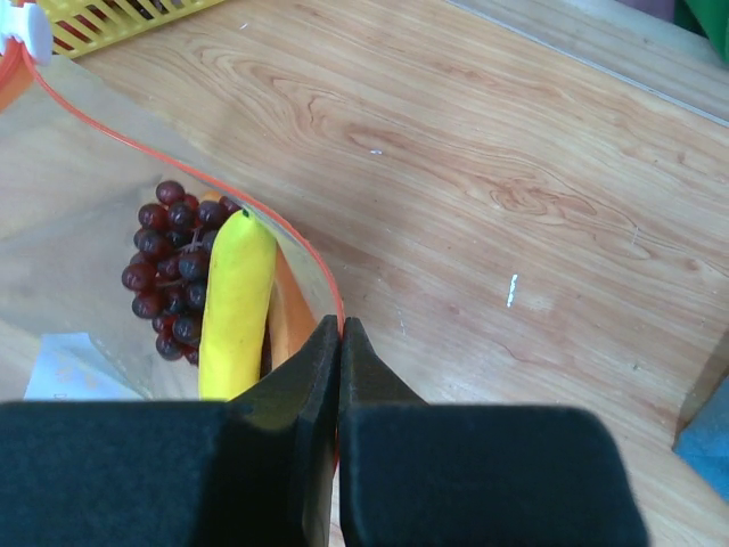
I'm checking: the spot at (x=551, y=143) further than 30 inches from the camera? no
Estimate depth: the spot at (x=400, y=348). The camera is 35.2 centimetres from the spot at (x=400, y=348).
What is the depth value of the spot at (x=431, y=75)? Roughly 36.5 centimetres from the viewpoint.
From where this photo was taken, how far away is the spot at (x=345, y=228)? About 36.3 centimetres from the camera.
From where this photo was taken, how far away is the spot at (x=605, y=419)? 33.3 centimetres.
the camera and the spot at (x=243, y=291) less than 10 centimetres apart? no
